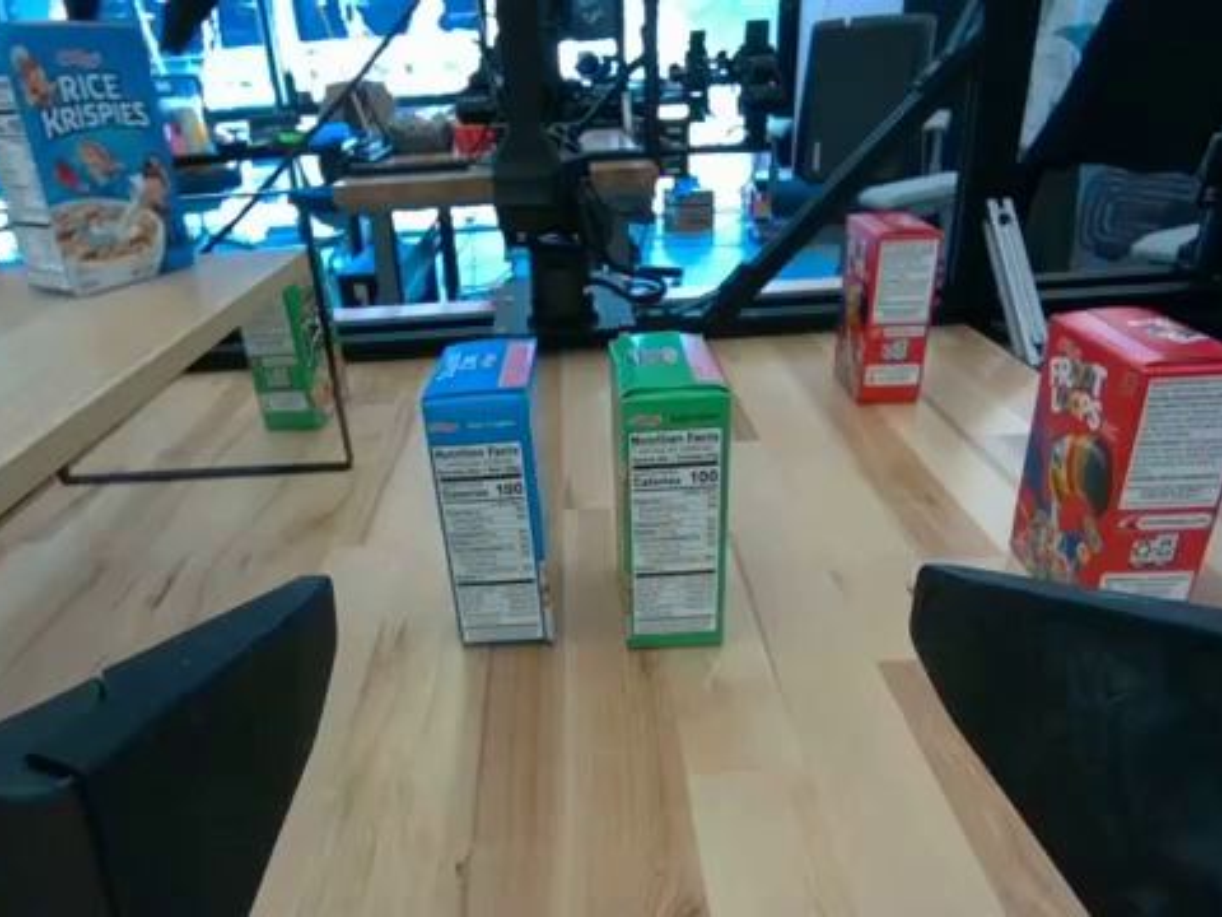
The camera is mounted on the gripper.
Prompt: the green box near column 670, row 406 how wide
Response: 4.4 cm

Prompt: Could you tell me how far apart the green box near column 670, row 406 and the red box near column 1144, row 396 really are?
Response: 18.5 cm

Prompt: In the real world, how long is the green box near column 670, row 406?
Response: 14.3 cm

